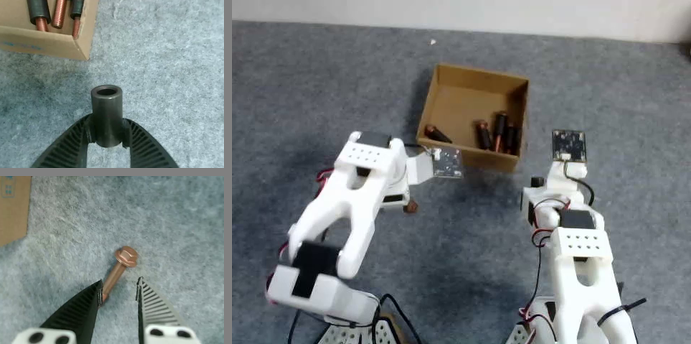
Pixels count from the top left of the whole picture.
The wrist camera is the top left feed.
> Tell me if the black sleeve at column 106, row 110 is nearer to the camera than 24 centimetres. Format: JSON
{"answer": true}
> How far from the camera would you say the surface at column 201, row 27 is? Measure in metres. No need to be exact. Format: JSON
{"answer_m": 0.17}
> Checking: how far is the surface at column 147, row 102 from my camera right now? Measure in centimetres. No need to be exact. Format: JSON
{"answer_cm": 17}
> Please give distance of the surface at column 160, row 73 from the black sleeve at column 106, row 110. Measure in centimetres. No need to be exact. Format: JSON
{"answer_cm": 8}
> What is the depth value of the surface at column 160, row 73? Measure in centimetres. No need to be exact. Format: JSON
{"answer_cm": 17}
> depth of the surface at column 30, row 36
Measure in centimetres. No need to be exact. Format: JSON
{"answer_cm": 13}
